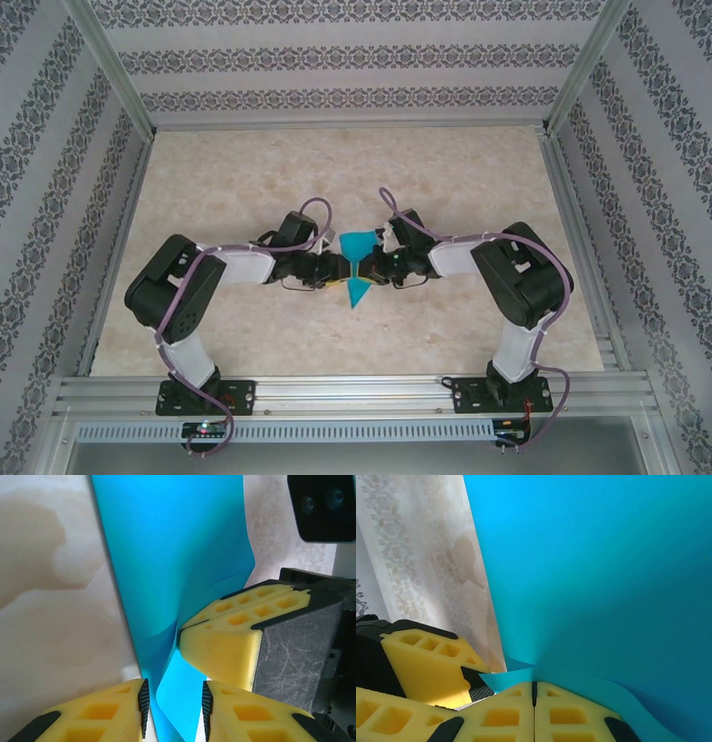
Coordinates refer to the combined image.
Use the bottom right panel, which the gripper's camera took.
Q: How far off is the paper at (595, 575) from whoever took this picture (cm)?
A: 5.9 centimeters or so.
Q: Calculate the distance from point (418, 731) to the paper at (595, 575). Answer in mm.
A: Around 76 millimeters.
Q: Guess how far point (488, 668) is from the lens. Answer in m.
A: I'd estimate 0.115 meters.
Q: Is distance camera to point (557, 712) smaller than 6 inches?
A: yes
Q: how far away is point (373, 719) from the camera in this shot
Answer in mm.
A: Point (373, 719) sits about 75 millimeters away.
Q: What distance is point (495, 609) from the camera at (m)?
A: Its depth is about 0.109 meters.
